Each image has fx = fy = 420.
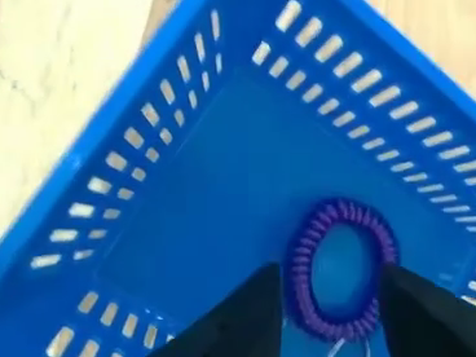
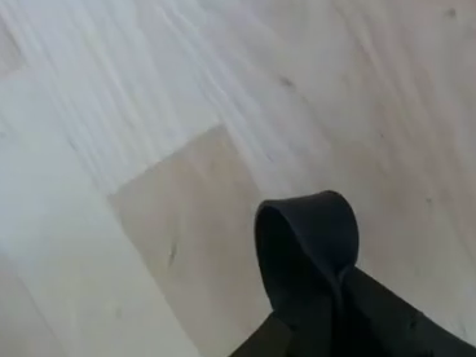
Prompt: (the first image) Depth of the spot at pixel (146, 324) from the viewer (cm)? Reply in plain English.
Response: Roughly 13.5 cm from the viewpoint.

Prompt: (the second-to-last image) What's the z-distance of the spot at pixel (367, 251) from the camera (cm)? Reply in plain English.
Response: I'd say 15.2 cm.

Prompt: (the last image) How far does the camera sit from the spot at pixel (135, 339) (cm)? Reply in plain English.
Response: I'd estimate 12.5 cm.

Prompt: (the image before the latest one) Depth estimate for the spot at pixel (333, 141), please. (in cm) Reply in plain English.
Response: Roughly 15.1 cm.

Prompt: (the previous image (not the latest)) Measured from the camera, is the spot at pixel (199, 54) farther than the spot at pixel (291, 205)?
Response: nope

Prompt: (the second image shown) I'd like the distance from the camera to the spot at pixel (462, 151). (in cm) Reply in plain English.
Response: Its depth is about 9.5 cm.

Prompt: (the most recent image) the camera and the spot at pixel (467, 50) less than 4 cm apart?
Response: nope

